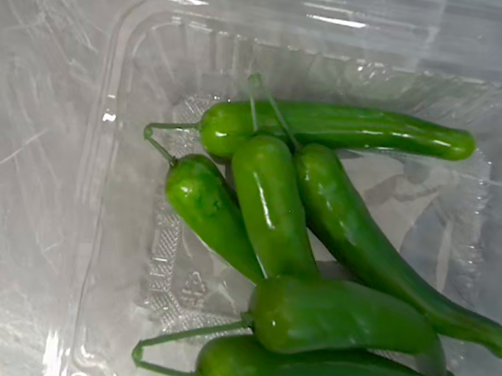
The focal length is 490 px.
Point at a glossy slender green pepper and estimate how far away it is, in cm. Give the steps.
Position in the image: (265, 181)
Opposite edges: (243, 216), (301, 202)
Size in the image = sqrt((301 - 243)**2 + (216 - 202)**2) = 60 px
True size ~ 2.2 cm
Distance = focal length * true size / size in the image = 490 * 2.2 / 60 = 18.0 cm
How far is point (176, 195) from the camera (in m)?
0.18
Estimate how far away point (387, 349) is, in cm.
17.5
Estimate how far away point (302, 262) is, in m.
0.18
